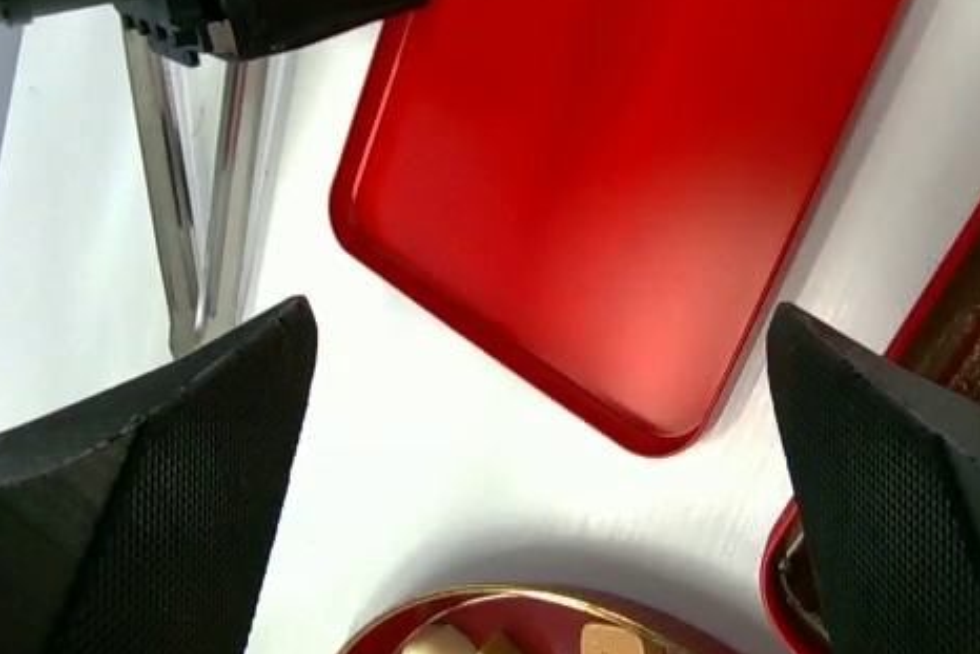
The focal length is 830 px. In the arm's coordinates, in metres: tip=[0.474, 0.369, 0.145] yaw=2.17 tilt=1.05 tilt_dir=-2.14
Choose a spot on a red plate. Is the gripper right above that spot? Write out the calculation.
Red plate: at (535, 629)
Where the gripper would land: (776, 297)
Offset right in the image ≈ -0.091 m
Offset up in the image ≈ -0.123 m
Image right, in the arm's axes = (cos(yaw), sin(yaw)) = (cos(2.17), sin(2.17)) = (-0.564, 0.826)
Image up, in the arm's axes = (-sin(yaw), cos(yaw)) = (-0.826, -0.564)
Move = offset right × image right + offset up × image up = -0.091 × (-0.564, 0.826) + (-0.123) × (-0.826, -0.564) = (0.153, -0.006) m
Target = tip + move = (0.474, 0.369) + (0.153, -0.006) = (0.627, 0.363) m
Length of the move = √(0.153² + (-0.006)²) = 0.153 m
Lined up (within 0.02 m)? 0.153 ≥ 0.02, so no
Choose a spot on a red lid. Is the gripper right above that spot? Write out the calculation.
Red lid: at (596, 137)
Where the gripper would land: (776, 297)
Offset right in the image ≈ -0.063 m
Offset up in the image ≈ 0.054 m
Image right, in the arm's axes = (cos(yaw), sin(yaw)) = (cos(2.17), sin(2.17)) = (-0.564, 0.826)
Image up, in the arm's axes = (-sin(yaw), cos(yaw)) = (-0.826, -0.564)
Move = offset right × image right + offset up × image up = -0.063 × (-0.564, 0.826) + 0.054 × (-0.826, -0.564) = (-0.009, -0.082) m
Target = tip + move = (0.474, 0.369) + (-0.009, -0.082) = (0.465, 0.287) m
Length of the move = √((-0.009)² + (-0.082)²) = 0.082 m
Lined up (within 0.02 m)? 0.082 ≥ 0.02, so no
